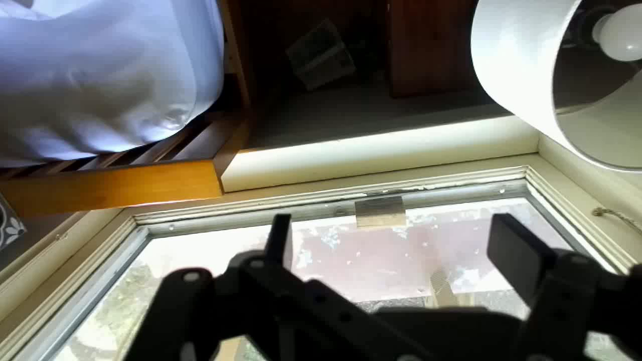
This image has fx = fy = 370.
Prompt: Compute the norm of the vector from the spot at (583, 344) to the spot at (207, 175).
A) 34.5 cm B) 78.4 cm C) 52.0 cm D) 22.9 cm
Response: C

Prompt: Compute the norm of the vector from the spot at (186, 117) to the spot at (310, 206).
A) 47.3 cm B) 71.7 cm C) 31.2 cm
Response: C

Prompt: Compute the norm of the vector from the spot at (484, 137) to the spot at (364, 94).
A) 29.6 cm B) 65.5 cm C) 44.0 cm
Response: C

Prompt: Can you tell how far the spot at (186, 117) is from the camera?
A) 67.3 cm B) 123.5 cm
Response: A

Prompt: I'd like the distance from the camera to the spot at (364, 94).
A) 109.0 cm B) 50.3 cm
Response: A

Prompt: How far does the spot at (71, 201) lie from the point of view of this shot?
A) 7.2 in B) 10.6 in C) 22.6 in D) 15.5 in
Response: C

